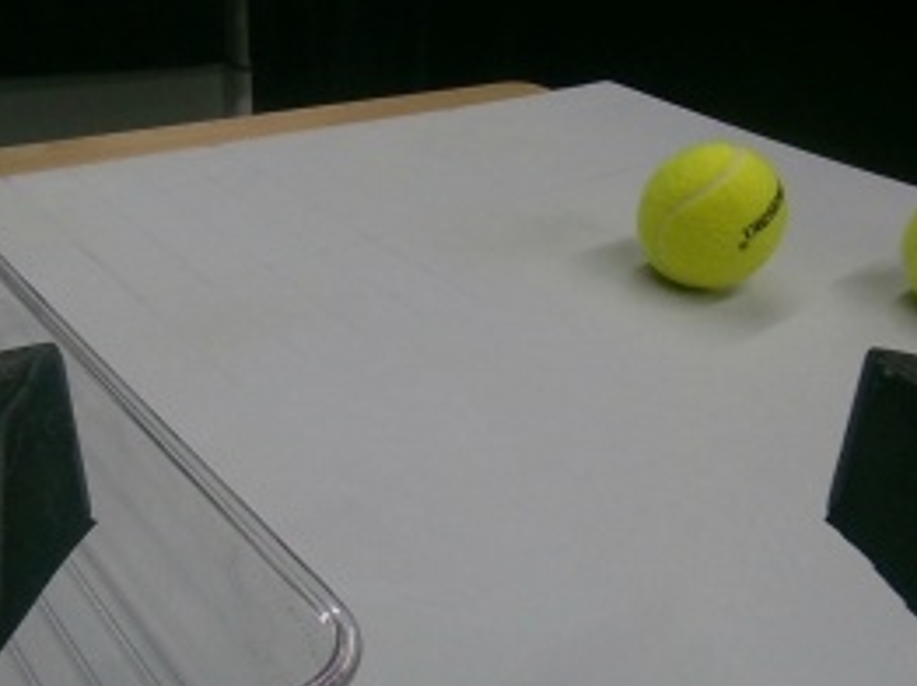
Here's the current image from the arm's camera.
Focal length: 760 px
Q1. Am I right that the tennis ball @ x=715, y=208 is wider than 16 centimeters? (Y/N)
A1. N

